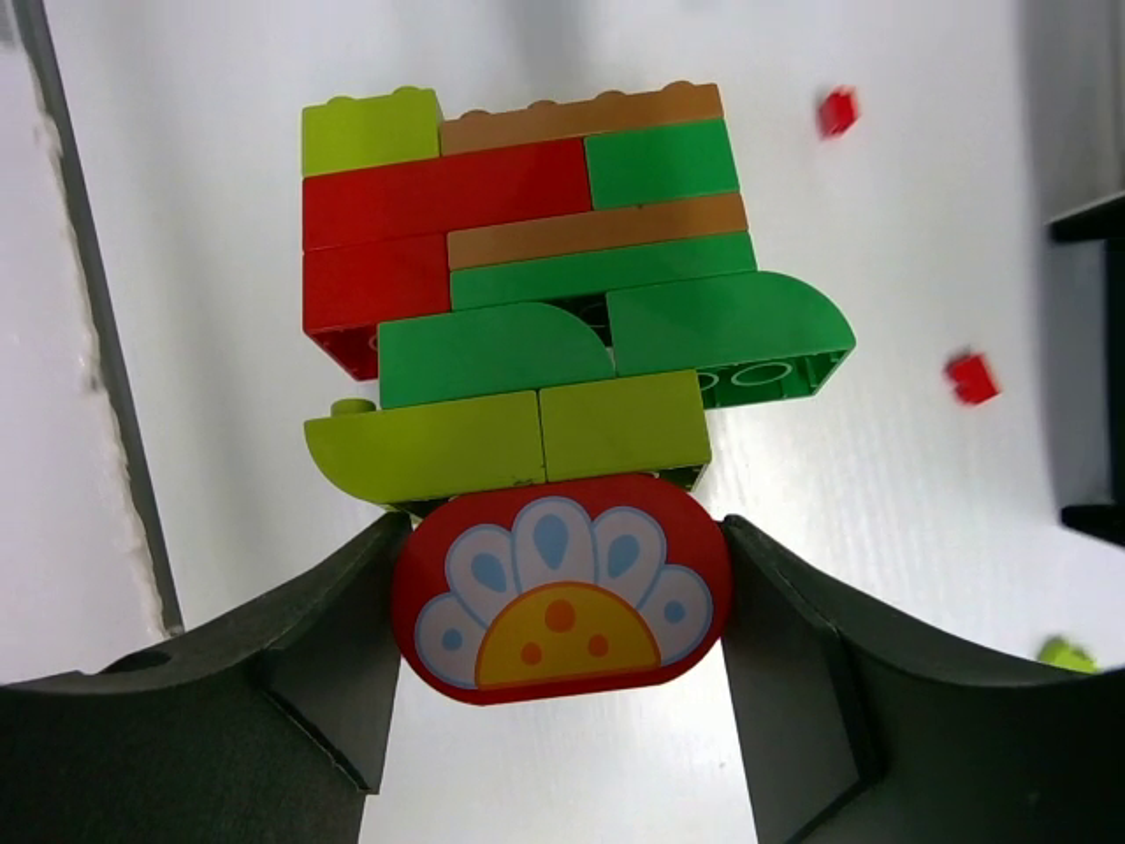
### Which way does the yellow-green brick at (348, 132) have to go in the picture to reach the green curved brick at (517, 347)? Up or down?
down

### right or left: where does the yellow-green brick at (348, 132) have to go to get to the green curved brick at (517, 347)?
right

